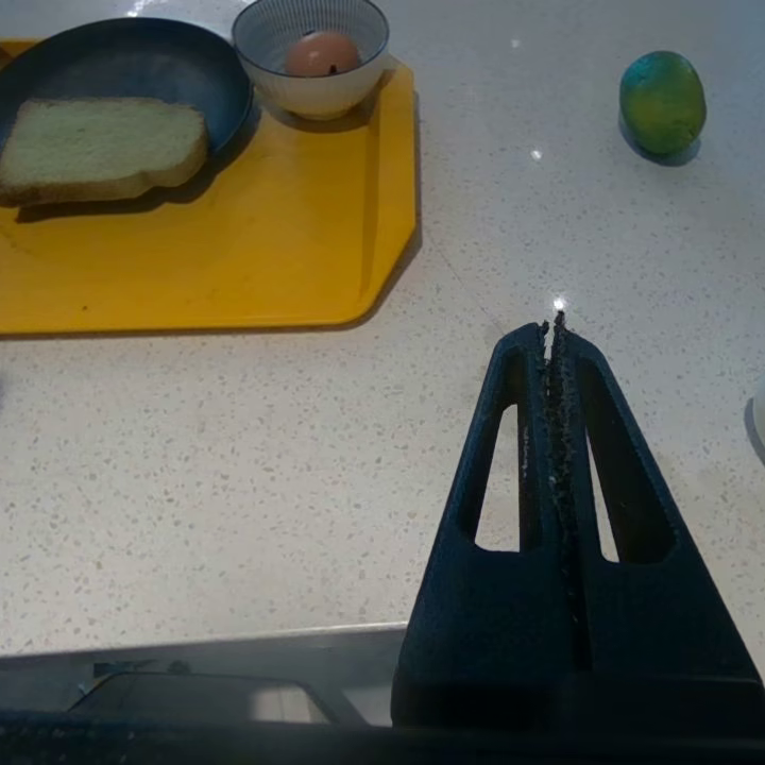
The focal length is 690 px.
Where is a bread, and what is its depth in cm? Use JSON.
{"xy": [96, 150], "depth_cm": 47.4}
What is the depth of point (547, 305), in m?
0.47
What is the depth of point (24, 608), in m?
0.36
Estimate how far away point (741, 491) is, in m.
0.41
